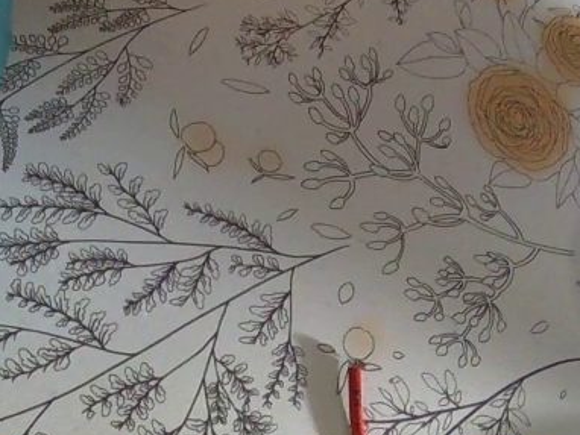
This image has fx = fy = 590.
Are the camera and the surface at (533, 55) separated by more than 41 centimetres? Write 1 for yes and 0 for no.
0

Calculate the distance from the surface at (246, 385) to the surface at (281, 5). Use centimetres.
11.3 centimetres

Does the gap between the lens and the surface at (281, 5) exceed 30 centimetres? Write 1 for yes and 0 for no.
0

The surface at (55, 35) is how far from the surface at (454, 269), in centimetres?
12.8 centimetres

